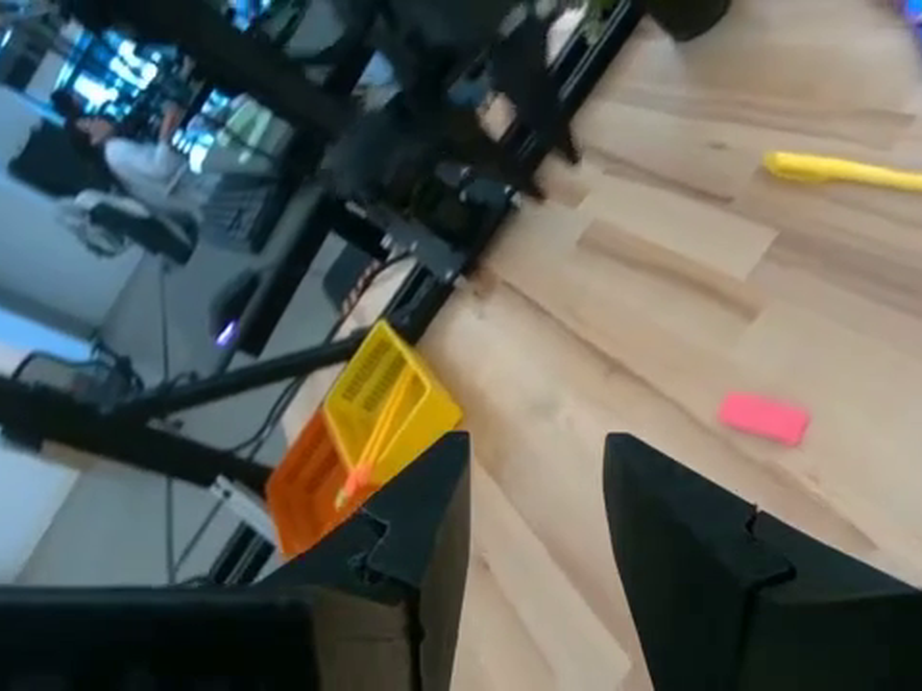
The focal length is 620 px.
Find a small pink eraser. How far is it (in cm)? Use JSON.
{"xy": [761, 415], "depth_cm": 37.3}
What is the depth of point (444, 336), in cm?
65.6
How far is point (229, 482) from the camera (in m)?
0.650
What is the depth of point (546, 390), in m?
0.514
